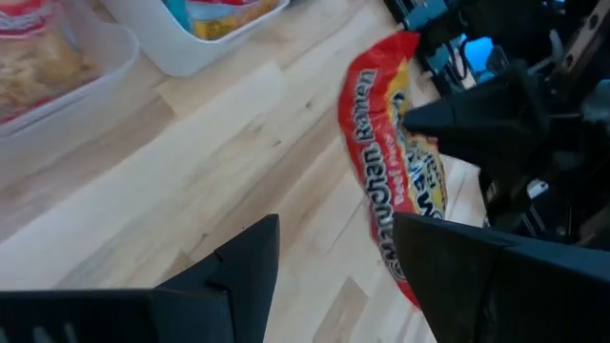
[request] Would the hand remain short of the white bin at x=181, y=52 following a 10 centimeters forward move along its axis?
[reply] Yes.
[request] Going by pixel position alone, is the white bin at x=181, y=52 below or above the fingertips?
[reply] Above.
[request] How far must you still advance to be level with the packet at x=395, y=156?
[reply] 6.5 centimeters.
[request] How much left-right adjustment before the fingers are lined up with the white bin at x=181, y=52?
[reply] Left 12.0 centimeters.
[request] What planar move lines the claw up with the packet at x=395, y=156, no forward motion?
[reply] Right 3.7 centimeters, up 0.7 centimeters.
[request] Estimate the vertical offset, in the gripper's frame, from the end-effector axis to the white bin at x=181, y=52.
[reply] Up 6.4 centimeters.
